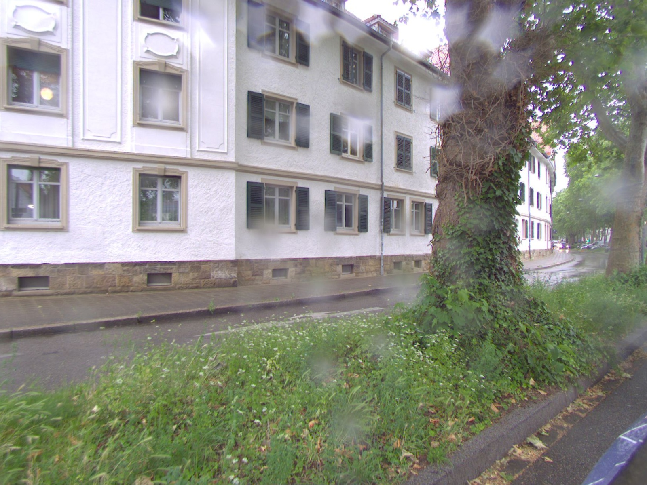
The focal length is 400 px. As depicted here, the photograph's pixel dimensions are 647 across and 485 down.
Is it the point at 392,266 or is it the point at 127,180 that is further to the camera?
the point at 392,266

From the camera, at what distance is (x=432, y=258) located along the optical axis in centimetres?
506

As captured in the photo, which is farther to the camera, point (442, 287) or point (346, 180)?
point (346, 180)

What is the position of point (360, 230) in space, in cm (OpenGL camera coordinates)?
(153, 49, -1679)

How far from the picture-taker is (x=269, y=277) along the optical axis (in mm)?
13722

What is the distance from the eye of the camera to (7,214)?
10.2 meters

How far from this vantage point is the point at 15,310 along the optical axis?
332 inches

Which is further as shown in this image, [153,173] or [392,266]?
[392,266]

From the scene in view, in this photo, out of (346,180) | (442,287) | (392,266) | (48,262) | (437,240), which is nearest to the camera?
(442,287)

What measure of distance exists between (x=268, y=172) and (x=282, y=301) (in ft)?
16.7

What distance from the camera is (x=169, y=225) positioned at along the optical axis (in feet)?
39.5

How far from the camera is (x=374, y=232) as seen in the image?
1748cm

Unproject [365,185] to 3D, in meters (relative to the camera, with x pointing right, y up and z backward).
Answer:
(1.76, 2.31, -16.96)

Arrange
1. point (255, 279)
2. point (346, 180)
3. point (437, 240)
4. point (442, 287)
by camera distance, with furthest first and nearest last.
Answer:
1. point (346, 180)
2. point (255, 279)
3. point (437, 240)
4. point (442, 287)

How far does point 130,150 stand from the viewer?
11.3 meters

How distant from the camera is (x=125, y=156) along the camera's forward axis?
36.9ft

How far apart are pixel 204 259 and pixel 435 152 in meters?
8.92

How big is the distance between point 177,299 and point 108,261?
104 inches

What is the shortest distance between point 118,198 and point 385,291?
8.64m

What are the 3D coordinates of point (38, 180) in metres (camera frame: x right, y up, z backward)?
(-7.69, 1.61, -10.55)

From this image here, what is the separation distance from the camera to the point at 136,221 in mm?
11433

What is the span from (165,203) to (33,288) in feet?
13.5

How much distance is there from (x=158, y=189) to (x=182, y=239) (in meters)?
1.61
